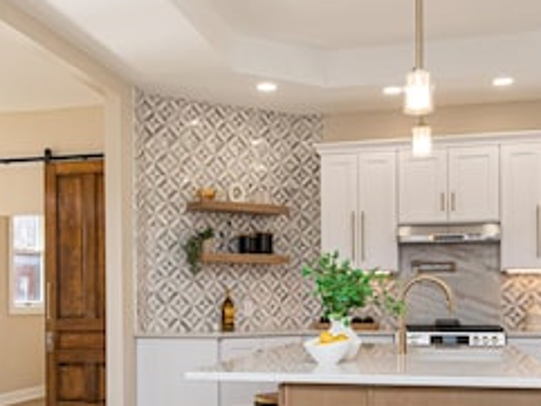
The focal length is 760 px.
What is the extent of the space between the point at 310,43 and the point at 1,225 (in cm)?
431

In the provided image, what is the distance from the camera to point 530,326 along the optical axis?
6.02 m

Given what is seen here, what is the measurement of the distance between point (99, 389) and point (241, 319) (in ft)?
5.41

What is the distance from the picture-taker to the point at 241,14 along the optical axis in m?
5.11

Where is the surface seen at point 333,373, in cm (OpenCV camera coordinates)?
(23, 63, 278)

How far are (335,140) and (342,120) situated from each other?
0.18 metres

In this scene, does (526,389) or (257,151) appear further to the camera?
(257,151)

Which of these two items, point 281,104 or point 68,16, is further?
point 281,104

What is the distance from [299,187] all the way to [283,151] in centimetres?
33

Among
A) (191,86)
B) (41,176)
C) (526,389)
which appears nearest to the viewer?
(526,389)

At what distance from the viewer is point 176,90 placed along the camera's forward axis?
5886 millimetres

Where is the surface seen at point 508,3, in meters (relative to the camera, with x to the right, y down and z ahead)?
(1.50, -1.24, 4.99)

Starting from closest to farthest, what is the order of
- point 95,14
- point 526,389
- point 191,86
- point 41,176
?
point 526,389
point 95,14
point 191,86
point 41,176

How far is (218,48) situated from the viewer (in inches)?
196

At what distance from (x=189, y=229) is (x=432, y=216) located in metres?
1.92

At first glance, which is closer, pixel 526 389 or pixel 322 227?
pixel 526 389

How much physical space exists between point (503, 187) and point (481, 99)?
772 mm

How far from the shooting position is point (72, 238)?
7083 mm

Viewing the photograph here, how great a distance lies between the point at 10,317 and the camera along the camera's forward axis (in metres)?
8.21

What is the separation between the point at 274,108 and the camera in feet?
21.3

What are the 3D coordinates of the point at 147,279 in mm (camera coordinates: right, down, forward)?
(-947, 590, 5769)

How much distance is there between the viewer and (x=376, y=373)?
8.93 feet

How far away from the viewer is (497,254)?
6.11 meters
